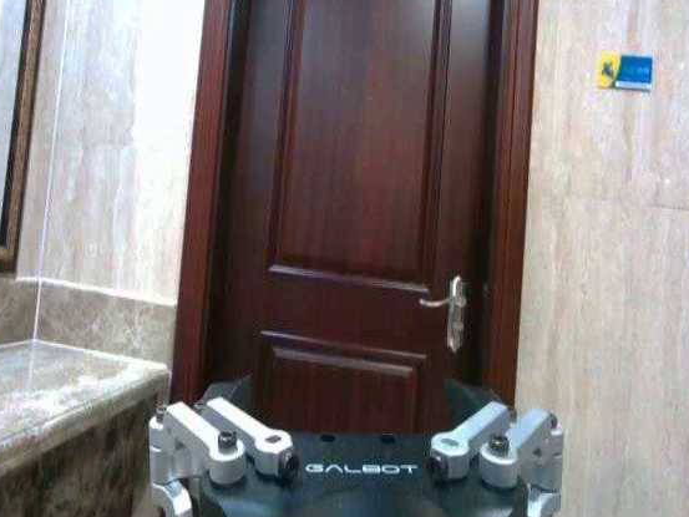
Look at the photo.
**Question:** If I'm looking through this camera, how far away is point (394, 228)?
[A] 109.9 cm
[B] 69.9 cm
**Answer:** [A] 109.9 cm

**Question:** What depth would a depth sensor at the camera report for point (489, 51)?
[A] 111.0 cm
[B] 197.1 cm
**Answer:** [A] 111.0 cm

**Question:** Tell me how far it is between point (394, 228) and point (622, 123).
[A] 58.0 cm
[B] 39.1 cm
**Answer:** [A] 58.0 cm

**Question:** Judging from the image, how far is point (553, 80) from point (646, 435)?
[A] 121.6 cm
[B] 66.7 cm
**Answer:** [B] 66.7 cm

**Question:** What is the direct line distance between point (218, 208) and point (66, 142)?
[A] 43.5 cm
[B] 29.8 cm
**Answer:** [A] 43.5 cm

**Question:** From this vantage point, how far off is point (622, 123)?
[A] 56.5 cm
[B] 100.2 cm
**Answer:** [B] 100.2 cm

